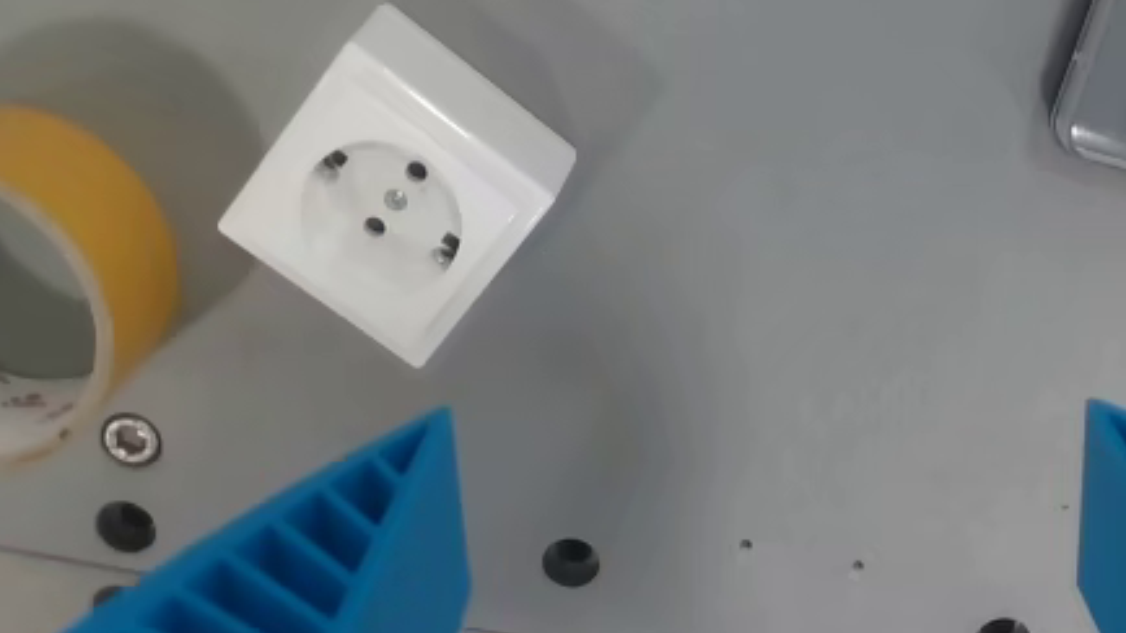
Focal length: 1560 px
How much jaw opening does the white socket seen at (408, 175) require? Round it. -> 6 centimetres
